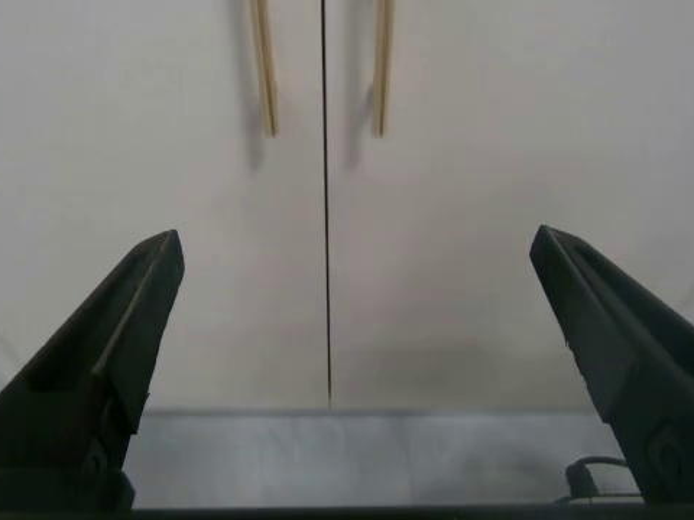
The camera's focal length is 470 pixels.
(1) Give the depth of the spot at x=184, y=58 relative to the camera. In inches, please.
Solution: ~12.9 in
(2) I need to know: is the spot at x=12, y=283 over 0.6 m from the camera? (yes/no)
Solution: no
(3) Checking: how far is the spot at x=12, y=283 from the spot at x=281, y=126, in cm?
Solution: ~34.7 cm
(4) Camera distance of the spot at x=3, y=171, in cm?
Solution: ~38.3 cm
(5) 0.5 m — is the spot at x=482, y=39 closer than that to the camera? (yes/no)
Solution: yes
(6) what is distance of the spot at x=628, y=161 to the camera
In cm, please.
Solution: ~41.3 cm
